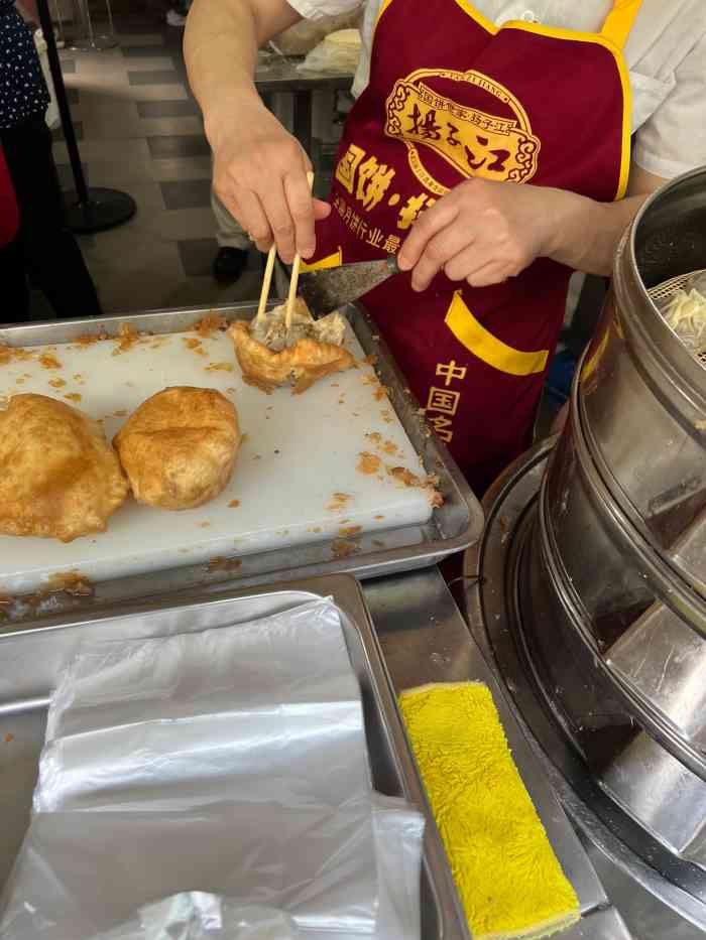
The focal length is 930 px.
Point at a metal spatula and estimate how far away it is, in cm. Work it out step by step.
Location: (343, 283)
Opposite edges: (304, 297), (396, 264)
Size in the image = √((396 − 304)² + (297 − 264)²) = 98 px
Physical size ≈ 8.9 cm
Distance = focal length × physical size ÷ size in the image = 930 × 8.9 ÷ 98 = 84.5 cm
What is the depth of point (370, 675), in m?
0.62
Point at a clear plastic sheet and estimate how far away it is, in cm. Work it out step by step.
Location: (210, 720)
Opposite edges: (46, 745), (358, 699)
Size in the image = √((358 − 46)² + (745 − 699)²) = 315 px
Physical size ≈ 19.7 cm
Distance = focal length × physical size ÷ size in the image = 930 × 19.7 ÷ 315 = 58.2 cm
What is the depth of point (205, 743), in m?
0.58
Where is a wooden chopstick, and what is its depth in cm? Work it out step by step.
Location: (295, 273)
Opposite edges: (286, 331), (311, 172)
Size in the image = √((311 − 286)² + (331 − 172)²) = 161 px
Physical size ≈ 14.7 cm
Distance = focal length × physical size ÷ size in the image = 930 × 14.7 ÷ 161 = 84.9 cm
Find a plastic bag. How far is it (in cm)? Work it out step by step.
Location: (335, 53)
Opposite edges: (300, 70), (360, 41)
Size in the image = √((360 − 300)² + (70 − 41)²) = 67 px
Physical size ≈ 11.3 cm
Distance = focal length × physical size ÷ size in the image = 930 × 11.3 ÷ 67 = 156.9 cm
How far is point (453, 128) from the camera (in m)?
0.86
